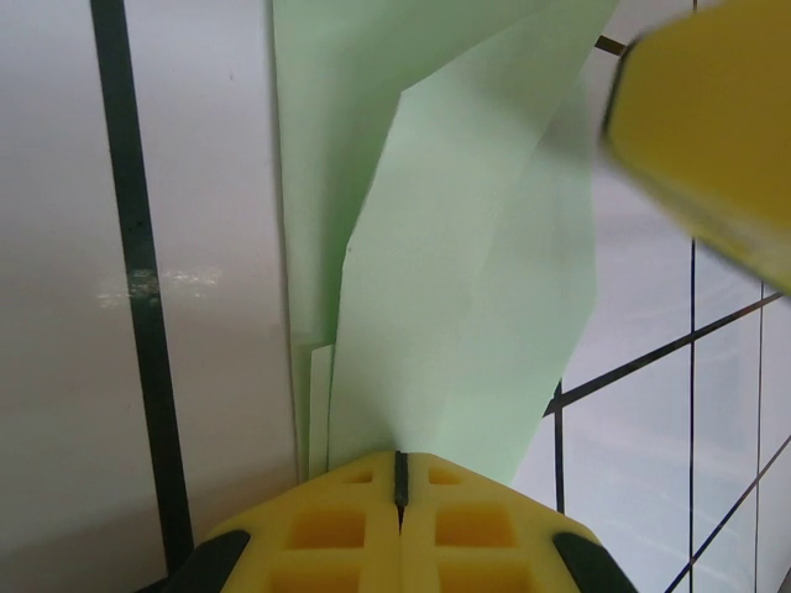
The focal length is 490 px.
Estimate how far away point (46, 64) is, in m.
0.06
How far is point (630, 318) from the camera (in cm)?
16.0
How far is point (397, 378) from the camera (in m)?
0.10
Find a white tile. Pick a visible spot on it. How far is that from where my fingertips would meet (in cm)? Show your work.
Where the fingertips would meet: at (400, 477), depth ~ 9.4 cm
White tile: at (726, 355), depth ~ 22.6 cm
Forward = object depth - fingertip depth = 22.6 - 9.4 = 13.2 cm
Right of the fingertips ~ 15.4 cm
Down from the fingertips ~ -0.8 cm
Total distance = sqrt(forward**2 + right**2 + down**2) = sqrt(13.2**2 + 15.4**2 + (-0.8)**2) = 20.3 cm
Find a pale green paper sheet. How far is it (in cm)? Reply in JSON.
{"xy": [347, 54], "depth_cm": 8.5}
